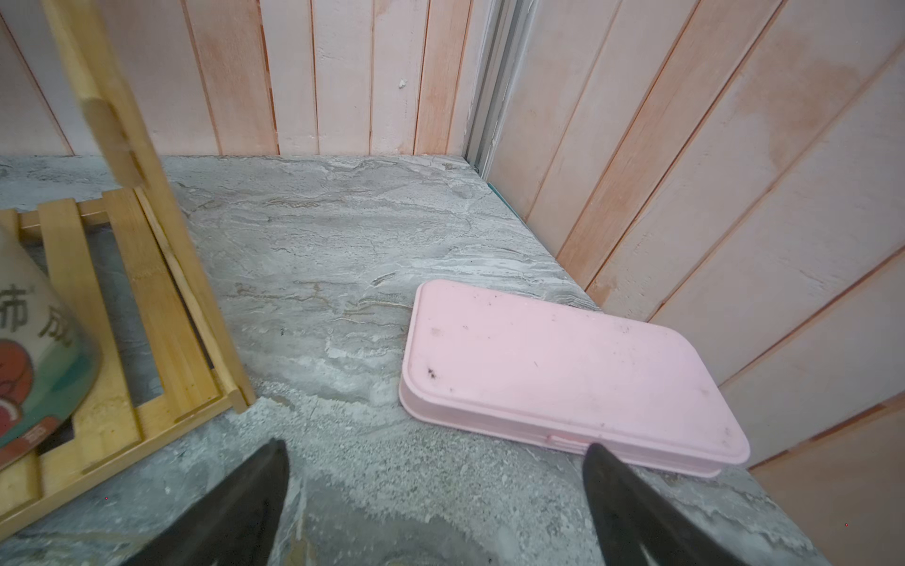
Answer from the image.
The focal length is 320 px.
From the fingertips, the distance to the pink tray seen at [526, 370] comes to 0.110 m.
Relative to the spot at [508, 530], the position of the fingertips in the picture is higher.
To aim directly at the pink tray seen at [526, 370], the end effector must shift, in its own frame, down.
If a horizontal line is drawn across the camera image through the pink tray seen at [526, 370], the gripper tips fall below it.
